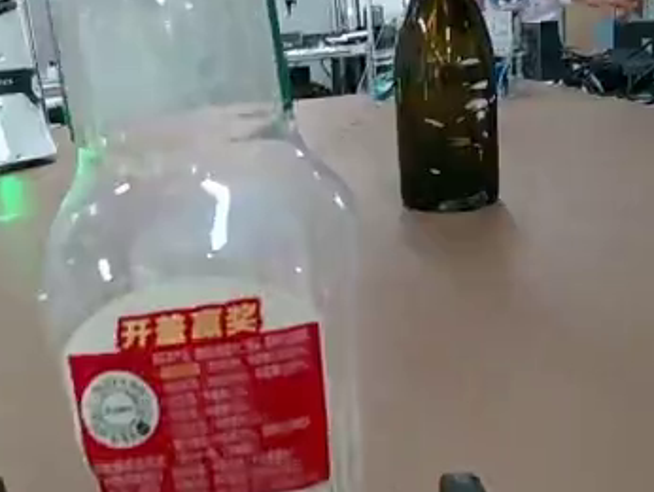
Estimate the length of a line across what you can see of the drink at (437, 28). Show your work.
Physical size ~ 6.9 cm
Endpoints: (402, 30), (487, 26)
Size in the image = sqrt((487 - 402)**2 + (30 - 26)**2) = 85 px
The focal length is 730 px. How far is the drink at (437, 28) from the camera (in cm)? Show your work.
Distance = focal length * physical size / size in the image = 730 * 6.9 / 85 = 59.3 cm
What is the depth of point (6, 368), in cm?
40.0
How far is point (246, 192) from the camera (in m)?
0.120
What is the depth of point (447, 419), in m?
0.303
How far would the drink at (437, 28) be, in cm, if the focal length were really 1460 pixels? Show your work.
Distance = focal length * physical size / size in the image = 1460 * 6.9 / 85 = 118.5 cm
